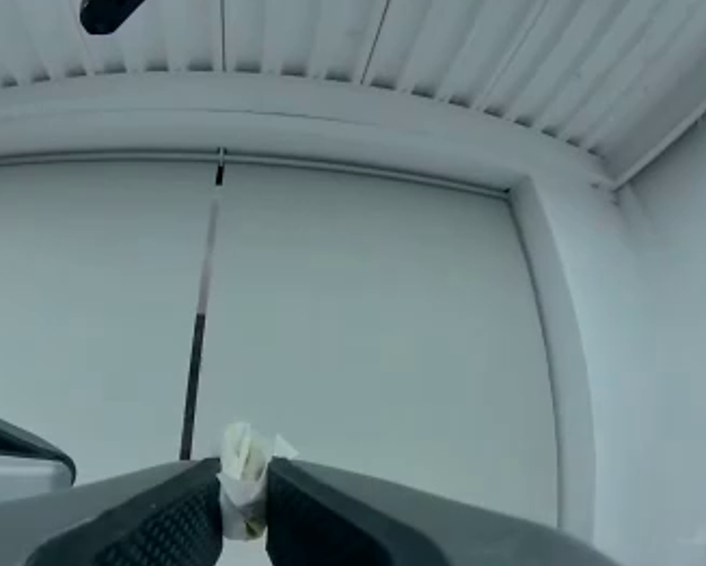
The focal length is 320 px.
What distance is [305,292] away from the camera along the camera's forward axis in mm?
1456

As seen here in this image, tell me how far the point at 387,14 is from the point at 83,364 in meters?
2.118

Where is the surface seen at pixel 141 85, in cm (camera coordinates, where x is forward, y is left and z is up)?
(135.7, 105.5, 110.7)

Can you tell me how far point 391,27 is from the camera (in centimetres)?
143.8

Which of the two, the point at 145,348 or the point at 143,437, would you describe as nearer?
the point at 143,437

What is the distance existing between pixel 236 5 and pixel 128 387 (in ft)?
5.892

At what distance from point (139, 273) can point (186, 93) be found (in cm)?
99.4

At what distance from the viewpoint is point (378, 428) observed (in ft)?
4.311

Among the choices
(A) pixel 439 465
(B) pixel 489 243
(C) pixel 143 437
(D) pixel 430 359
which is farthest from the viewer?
(B) pixel 489 243

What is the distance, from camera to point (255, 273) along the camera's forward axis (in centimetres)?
141.9

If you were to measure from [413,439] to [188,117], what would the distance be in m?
1.860

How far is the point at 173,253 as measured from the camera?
4.382 feet

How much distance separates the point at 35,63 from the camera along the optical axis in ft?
3.514

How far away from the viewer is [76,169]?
1.348 meters

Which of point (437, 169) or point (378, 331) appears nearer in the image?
point (378, 331)

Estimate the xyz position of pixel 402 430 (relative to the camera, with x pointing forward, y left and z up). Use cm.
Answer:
(134.4, -23.0, -61.2)

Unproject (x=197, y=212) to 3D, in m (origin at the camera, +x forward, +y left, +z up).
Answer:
(1.456, 0.743, 0.358)

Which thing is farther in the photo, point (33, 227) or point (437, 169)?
point (437, 169)

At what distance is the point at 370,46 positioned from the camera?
1520mm

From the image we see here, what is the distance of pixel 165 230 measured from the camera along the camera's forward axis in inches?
53.90

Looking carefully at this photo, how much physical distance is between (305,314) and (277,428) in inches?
19.64

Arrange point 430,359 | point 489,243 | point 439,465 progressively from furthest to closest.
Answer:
1. point 489,243
2. point 430,359
3. point 439,465

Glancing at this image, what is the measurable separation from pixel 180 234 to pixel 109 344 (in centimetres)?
61.7
